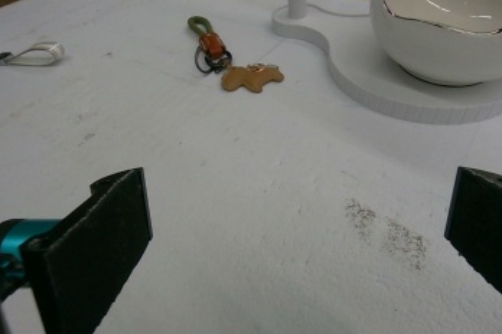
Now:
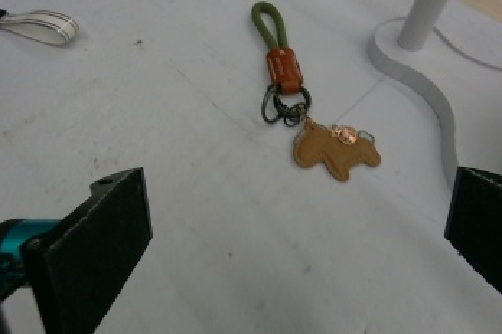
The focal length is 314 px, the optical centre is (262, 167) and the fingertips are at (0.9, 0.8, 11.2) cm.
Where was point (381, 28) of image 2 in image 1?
[276, 13]
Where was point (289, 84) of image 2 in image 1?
[215, 50]
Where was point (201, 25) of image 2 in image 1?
[153, 37]
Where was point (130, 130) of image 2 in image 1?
[105, 96]
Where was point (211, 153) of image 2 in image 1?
[164, 96]
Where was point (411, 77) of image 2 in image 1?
[302, 32]
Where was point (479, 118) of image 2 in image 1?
[347, 42]
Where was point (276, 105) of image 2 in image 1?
[207, 62]
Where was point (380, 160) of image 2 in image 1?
[283, 77]
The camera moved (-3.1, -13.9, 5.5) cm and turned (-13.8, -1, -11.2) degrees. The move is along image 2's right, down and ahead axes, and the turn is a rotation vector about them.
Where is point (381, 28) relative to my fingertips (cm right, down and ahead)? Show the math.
Match in image 1: (276, 13)
Lens distortion: small
Without the rotation = (276, 13) rotated by (13.8, 1, 11.2) degrees = (327, -88)
Disparity in y = -88 - 28 = -116 px
Pixels from centre = -88 - 167 = -255 px
Depth = (focal length * move down - pixels from centre * move ahead) / disparity = (314 * (-13.9) - (-255) * 5.5) / (-116) = (-4364.6 - (-1402.5)) / (-116) = -2962.1 / (-116) = 25.5 cm
Right of the camera ~ 9.7 cm
Down from the camera ~ -11.5 cm
Offset = (right, down, depth) - fingertips = (9.7, -11.5, 25.5) - (0.9, 0.8, 11.2) = (8.8, -12.3, 14.3) cm
Would the fingertips close on that exact spot? no
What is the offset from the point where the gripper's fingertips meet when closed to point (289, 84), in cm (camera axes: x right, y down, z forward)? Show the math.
Match in image 1: (215, 50)
Lens distortion: small
Without the rotation = (215, 50) rotated by (13.8, 1, 11.2) degrees = (249, -54)
Disparity in y = -54 - 84 = -138 px
Pixels from centre = -54 - 167 = -221 px
Depth = (focal length * move down - pixels from centre * move ahead) / disparity = (314 * (-13.9) - (-221) * 5.5) / (-138) = (-4364.6 - (-1215.5)) / (-138) = -3149.1 / (-138) = 22.8 cm
Right of the camera = (x - centre x) * depth / focal length = (289 - 262) * 22.8 / 314 = 2.0 cm
Down from the camera = (y - centre y) * depth / focal length = (84 - 167) * 22.8 / 314 = -6.0 cm
Offset = (right, down, depth) - fingertips = (2.0, -6.0, 22.8) - (0.9, 0.8, 11.2) = (1.1, -6.8, 11.6) cm
Would the fingertips close on that exact spot? no
